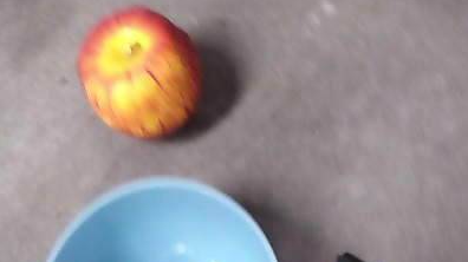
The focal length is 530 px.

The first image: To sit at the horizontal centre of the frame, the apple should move right.
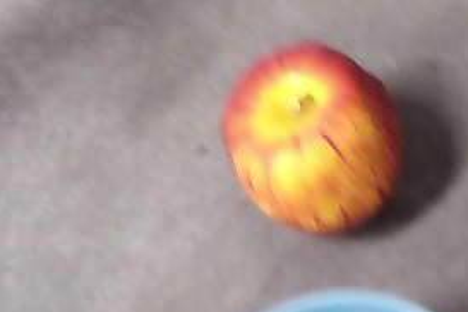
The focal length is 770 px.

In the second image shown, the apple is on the right.
